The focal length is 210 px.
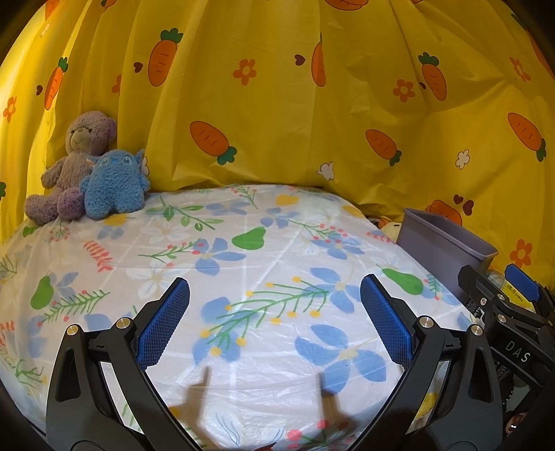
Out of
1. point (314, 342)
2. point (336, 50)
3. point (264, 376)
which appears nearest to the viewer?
point (264, 376)

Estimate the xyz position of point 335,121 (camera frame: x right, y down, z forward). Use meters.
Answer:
(0.181, -0.295, 0.558)

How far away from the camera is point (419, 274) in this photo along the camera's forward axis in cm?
31.6

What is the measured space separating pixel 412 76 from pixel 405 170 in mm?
352

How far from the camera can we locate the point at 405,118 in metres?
0.565

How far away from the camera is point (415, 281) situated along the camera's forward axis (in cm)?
30.0

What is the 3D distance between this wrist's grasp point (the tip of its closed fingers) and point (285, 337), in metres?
0.120

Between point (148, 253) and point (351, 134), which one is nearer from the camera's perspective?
point (148, 253)

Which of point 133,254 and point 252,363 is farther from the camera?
point 133,254

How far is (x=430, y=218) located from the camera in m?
0.463

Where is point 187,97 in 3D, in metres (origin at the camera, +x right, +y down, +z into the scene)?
(-0.227, -0.321, 0.447)

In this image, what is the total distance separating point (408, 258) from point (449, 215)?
1.175 feet

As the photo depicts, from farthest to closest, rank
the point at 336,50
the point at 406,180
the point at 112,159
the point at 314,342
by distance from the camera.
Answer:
the point at 406,180 > the point at 336,50 > the point at 112,159 > the point at 314,342

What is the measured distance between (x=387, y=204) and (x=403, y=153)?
20.1cm

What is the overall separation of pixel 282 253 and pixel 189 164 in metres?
0.378

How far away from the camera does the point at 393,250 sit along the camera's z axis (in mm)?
388

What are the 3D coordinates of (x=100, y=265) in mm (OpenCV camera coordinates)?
(-287, 73, 255)

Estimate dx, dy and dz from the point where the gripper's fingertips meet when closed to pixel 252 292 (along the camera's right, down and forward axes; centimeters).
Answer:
(-3.0, 6.0, 13.5)

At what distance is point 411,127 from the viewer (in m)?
0.580

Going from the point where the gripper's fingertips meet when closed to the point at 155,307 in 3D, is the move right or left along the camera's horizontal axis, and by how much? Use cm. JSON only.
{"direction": "left", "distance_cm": 5.3}

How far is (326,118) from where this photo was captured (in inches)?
20.14

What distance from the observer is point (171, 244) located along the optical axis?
0.344 m

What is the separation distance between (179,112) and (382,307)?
0.540 m

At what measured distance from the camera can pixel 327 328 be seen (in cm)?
22.0

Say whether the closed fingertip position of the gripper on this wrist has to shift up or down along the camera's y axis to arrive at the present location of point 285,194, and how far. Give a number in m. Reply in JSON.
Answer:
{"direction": "up", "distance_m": 0.108}

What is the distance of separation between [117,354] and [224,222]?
39.6 cm

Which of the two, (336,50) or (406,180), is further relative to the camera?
(406,180)
